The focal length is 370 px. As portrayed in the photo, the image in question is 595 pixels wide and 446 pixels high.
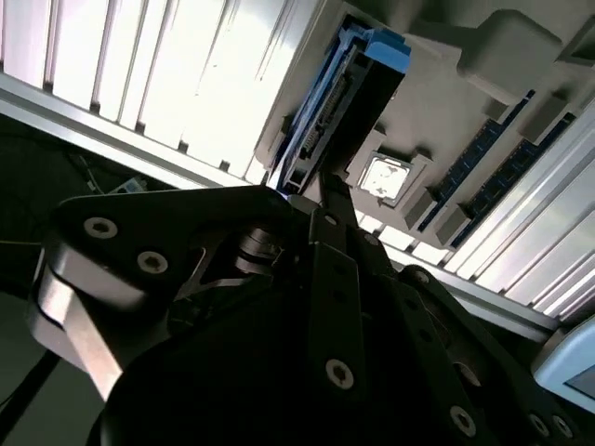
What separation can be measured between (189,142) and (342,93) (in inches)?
8.35

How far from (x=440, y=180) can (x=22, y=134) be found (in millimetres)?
1382

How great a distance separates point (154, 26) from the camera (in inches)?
10.93

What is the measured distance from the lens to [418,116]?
0.294 m

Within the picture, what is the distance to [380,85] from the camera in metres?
0.143

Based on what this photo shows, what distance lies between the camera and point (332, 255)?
0.098 meters

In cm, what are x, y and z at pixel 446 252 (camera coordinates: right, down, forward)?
(15.1, 3.1, 36.9)

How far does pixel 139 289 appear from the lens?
0.068m

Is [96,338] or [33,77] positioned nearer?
[96,338]

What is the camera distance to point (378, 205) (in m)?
0.330

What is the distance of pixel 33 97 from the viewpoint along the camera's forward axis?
0.308 meters

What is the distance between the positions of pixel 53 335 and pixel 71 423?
1493 mm

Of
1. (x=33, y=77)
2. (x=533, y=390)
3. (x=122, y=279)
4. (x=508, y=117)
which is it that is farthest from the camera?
(x=33, y=77)

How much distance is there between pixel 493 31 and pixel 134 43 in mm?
256

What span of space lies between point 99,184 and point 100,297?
1.391 m

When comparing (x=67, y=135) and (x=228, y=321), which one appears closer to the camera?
(x=228, y=321)

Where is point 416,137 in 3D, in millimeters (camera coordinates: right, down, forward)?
(99, -70, 303)

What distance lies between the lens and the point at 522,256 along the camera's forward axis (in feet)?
1.209

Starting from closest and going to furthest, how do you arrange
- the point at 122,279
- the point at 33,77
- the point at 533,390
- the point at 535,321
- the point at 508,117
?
the point at 122,279, the point at 533,390, the point at 508,117, the point at 33,77, the point at 535,321

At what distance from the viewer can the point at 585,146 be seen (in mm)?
308

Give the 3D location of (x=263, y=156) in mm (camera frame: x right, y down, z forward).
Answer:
(-28, -56, 319)

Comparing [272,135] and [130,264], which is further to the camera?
[272,135]

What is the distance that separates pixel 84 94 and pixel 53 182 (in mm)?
1195
